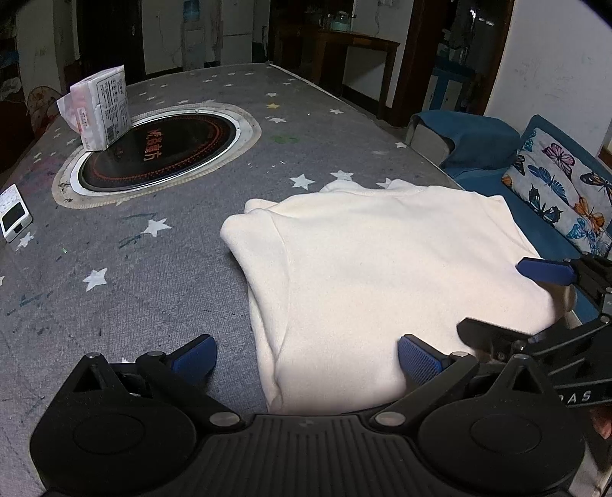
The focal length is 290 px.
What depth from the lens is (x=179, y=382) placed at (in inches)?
3.00

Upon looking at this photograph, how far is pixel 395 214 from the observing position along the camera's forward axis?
213mm

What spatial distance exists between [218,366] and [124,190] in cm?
23.1

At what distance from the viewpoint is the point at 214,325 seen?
0.165 meters

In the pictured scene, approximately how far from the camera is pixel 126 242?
0.201 m

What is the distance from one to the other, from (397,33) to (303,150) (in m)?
2.370

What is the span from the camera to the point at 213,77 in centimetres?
60.2

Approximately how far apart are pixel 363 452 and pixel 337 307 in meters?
0.103

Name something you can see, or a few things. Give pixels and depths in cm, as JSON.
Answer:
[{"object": "cream garment", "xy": [383, 268], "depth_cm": 17.4}, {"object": "worktop", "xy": [153, 268], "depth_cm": 18.7}]

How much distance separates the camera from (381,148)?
34.6 centimetres

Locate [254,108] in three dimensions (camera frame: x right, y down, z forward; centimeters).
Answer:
(-8.9, -27.0, 41.7)

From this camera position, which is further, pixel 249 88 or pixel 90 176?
pixel 249 88

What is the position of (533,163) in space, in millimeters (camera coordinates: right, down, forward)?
(1073, -505, 964)

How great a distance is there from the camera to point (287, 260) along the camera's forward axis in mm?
166

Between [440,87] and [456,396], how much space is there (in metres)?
3.188

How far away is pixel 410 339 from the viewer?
0.429 feet

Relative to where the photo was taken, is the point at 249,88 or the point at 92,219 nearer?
the point at 92,219

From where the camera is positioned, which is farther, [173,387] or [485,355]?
[485,355]
